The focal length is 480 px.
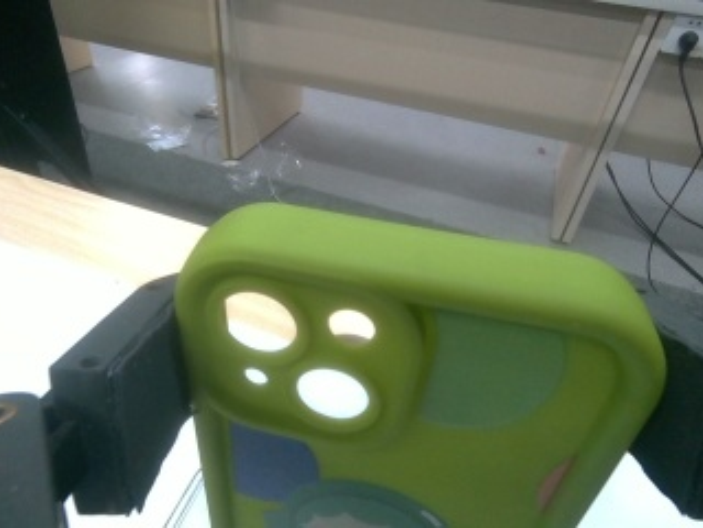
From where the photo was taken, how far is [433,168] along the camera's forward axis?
184.0 cm

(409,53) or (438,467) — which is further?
(409,53)

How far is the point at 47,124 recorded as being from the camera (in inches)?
49.84

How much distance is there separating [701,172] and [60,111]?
1758mm

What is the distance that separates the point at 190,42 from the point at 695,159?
5.004 ft

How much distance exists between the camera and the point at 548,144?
2099 mm

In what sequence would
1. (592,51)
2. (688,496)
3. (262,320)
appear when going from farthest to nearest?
(592,51) > (262,320) > (688,496)

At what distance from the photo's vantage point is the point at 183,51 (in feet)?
5.21

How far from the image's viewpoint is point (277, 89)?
188.3 centimetres

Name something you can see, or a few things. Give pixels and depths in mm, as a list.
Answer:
- green phone case (416, 364): 76 mm

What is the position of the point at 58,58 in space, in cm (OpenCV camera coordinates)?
(-72.1, -50.6, 115.3)

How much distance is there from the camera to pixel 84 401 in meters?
0.07

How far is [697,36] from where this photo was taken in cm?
108.1

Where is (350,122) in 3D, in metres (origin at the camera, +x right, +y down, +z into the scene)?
(-0.005, -0.626, 2.112)

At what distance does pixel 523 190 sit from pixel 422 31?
2.388 ft

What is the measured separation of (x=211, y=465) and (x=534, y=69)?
140.7cm

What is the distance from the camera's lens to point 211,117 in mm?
2010

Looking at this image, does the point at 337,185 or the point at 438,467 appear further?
the point at 337,185
